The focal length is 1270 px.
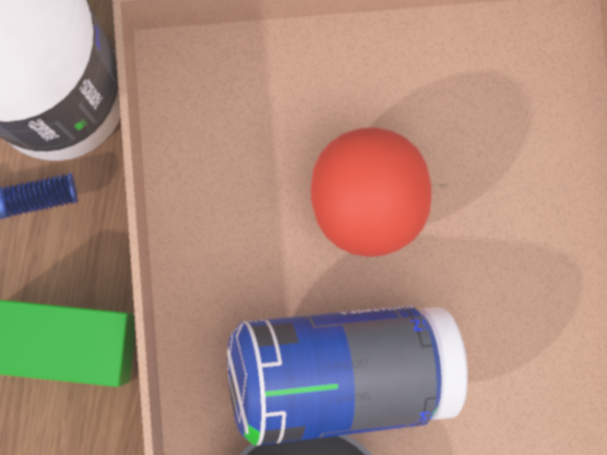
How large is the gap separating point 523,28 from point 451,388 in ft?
0.78

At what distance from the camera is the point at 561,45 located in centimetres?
79.5

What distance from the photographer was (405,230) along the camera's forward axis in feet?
2.37

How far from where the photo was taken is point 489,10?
2.609 ft

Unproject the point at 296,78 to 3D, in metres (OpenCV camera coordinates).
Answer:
(-0.004, -0.093, 0.788)

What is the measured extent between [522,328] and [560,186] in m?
0.09

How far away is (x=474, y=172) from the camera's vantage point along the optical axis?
78.7 centimetres

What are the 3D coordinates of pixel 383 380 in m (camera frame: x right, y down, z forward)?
(0.044, 0.083, 0.695)

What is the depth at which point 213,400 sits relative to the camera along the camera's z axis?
77.2 centimetres

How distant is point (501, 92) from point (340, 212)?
0.15 metres

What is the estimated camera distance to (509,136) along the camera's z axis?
79.0 cm

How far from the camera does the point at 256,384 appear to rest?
0.68 m

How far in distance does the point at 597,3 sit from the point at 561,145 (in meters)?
0.09

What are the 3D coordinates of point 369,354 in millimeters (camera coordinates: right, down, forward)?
(36, 69, 696)

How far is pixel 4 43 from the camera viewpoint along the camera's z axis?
0.53 meters

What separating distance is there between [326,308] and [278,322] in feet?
0.25

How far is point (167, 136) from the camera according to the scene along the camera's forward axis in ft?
2.57
